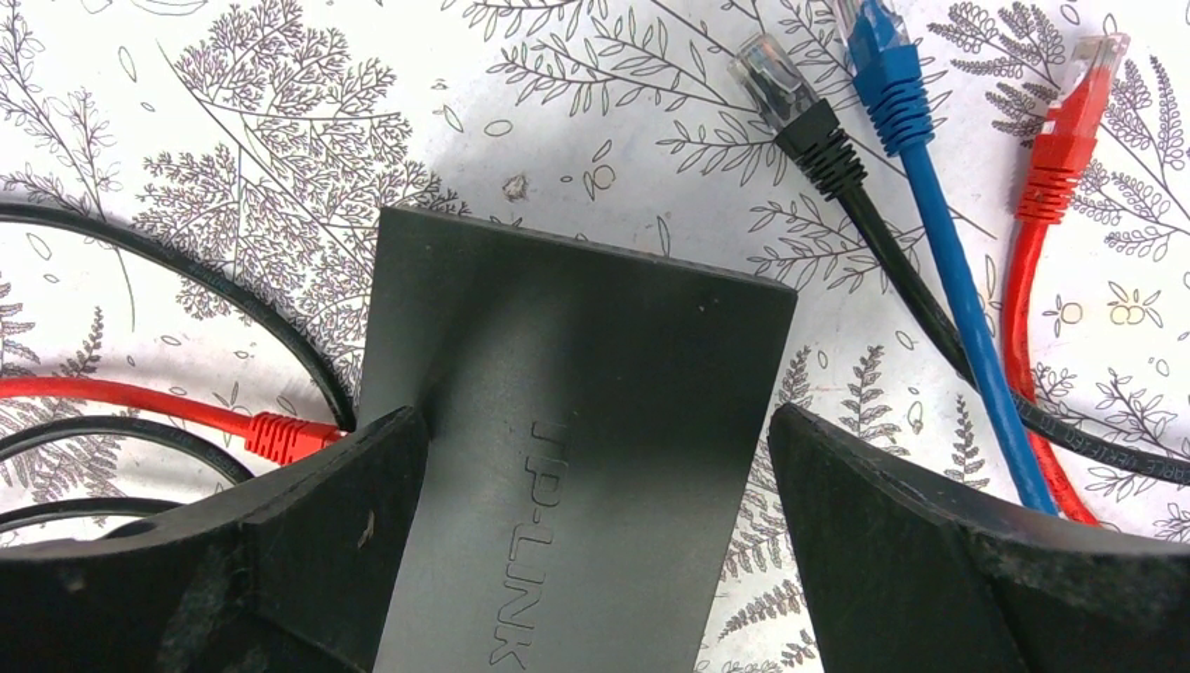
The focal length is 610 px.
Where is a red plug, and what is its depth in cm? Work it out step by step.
Location: (1064, 146)
Opposite edges: (1046, 120), (1095, 136)
Span in pixels = sqrt((1095 - 1046)**2 + (136 - 120)**2) = 52 px
Actual span ~ 1.2 cm
Depth = focal length * actual span / span in pixels = 610 * 1.2 / 52 = 14.1 cm
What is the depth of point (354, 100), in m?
0.159
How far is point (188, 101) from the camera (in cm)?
16.1
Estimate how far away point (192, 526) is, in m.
0.075
